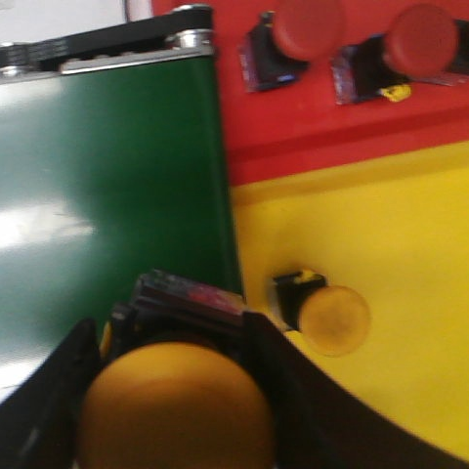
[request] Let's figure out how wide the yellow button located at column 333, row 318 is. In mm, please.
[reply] 37 mm
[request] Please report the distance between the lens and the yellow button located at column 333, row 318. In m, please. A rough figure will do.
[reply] 0.25 m
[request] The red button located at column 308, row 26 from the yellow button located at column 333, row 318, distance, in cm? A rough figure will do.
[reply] 15 cm
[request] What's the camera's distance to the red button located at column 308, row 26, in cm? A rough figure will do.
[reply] 24 cm
